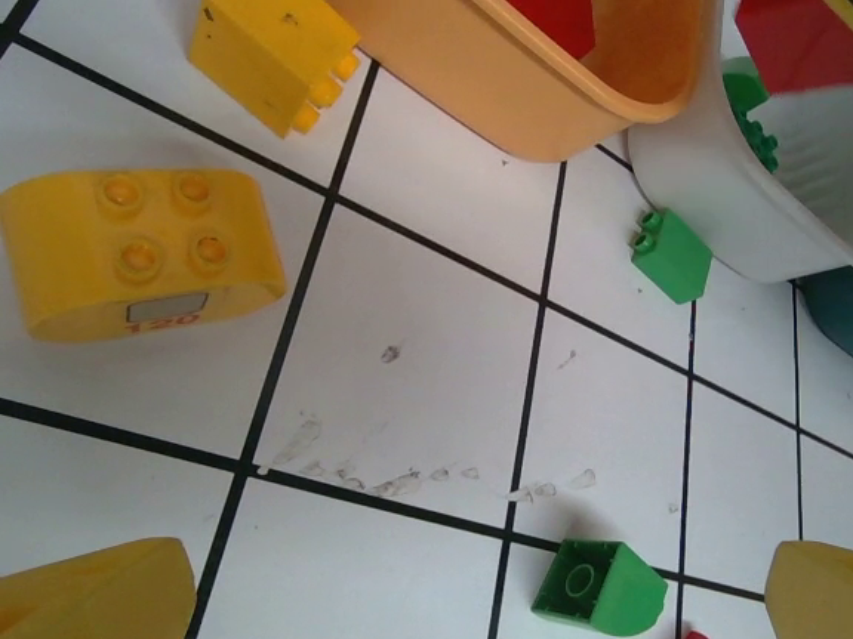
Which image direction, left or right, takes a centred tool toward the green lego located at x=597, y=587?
right

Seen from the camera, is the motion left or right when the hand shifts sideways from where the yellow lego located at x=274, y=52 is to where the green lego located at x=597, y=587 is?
right

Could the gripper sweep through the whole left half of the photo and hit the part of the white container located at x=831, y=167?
no

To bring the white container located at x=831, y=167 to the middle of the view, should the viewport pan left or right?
right

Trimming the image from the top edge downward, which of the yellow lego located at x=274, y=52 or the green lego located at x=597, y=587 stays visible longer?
the green lego

